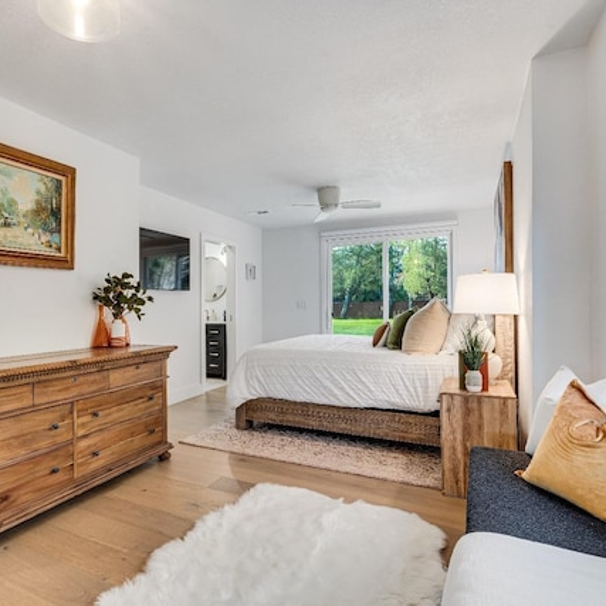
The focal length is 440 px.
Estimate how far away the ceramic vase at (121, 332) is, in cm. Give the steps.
Edge pixels: (119, 318), (119, 347)
Physical size ≈ 21.7 cm
Size in the image = 347 - 318 = 29 px
Depth = focal length * physical size / size in the image = 440 * 21.7 / 29 = 329.2 cm
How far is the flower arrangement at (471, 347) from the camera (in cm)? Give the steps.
Edge pixels: (475, 318), (476, 369)
Physical size ≈ 31.9 cm
Size in the image = sqrt((476 - 475)^2 + (369 - 318)^2) = 51 px
Depth = focal length * physical size / size in the image = 440 * 31.9 / 51 = 275.2 cm
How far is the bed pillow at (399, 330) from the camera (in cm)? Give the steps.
Edge pixels: (408, 309), (392, 349)
Physical size ≈ 37.9 cm
Size in the image = sqrt((408 - 392)^2 + (349 - 309)^2) = 43 px
Depth = focal length * physical size / size in the image = 440 * 37.9 / 43 = 387.8 cm
